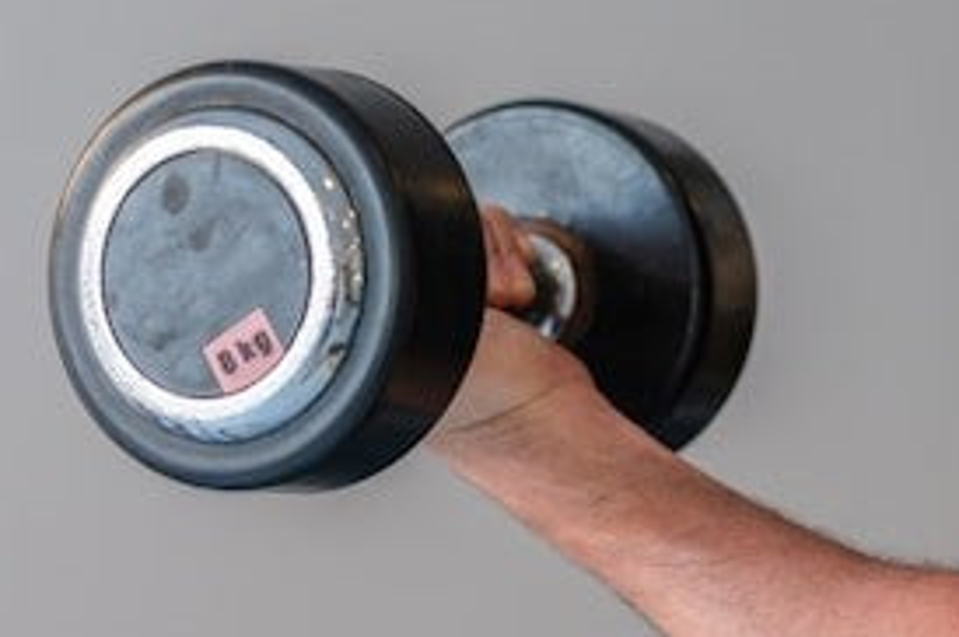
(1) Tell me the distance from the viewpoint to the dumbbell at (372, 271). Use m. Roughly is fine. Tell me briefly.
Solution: The depth is 1.2 metres.
